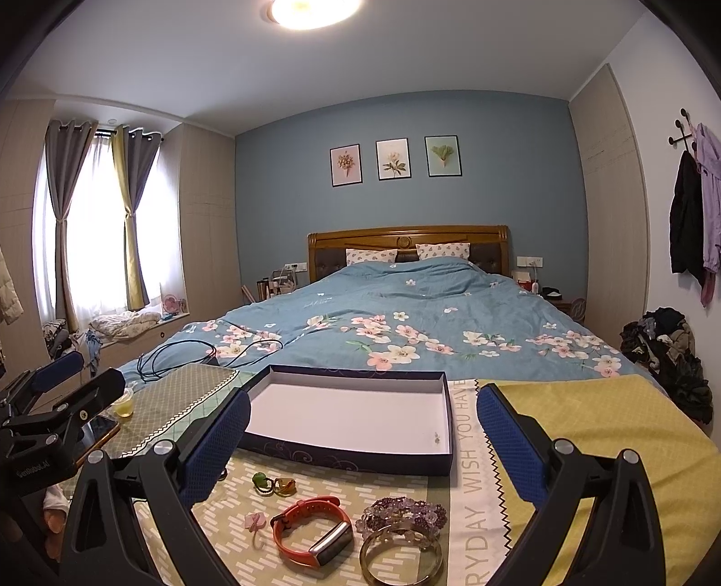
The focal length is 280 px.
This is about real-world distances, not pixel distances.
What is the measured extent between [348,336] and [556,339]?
0.688 meters

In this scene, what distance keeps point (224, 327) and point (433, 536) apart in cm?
118.7

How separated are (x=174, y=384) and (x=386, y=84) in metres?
2.688

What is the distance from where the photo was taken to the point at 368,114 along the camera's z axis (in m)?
2.317

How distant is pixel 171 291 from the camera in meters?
2.310

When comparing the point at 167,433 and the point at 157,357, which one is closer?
the point at 167,433

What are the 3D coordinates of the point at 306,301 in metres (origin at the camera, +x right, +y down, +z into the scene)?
(-0.288, 0.045, 1.473)

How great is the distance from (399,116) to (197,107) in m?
1.918

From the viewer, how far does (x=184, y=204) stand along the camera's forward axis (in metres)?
2.174

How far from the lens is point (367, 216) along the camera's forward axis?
250.7 cm

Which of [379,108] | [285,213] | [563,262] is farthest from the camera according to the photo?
[285,213]

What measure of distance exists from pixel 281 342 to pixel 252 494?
81.9 centimetres

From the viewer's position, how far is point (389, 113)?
89.10 inches

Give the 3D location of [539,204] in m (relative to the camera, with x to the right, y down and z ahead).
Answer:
(1.588, -0.822, 2.026)

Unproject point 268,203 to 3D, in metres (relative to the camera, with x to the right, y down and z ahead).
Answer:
(-0.982, -0.974, 2.775)

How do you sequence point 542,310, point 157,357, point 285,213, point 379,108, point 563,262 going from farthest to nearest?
1. point 285,213
2. point 379,108
3. point 563,262
4. point 542,310
5. point 157,357

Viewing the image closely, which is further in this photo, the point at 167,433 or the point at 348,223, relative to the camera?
the point at 348,223

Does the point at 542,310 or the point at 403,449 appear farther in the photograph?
the point at 542,310

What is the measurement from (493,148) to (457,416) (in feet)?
8.219

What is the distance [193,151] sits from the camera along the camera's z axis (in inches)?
86.44

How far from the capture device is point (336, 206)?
257.4cm

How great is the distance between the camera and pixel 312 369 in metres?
0.449

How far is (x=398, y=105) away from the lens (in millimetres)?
2222
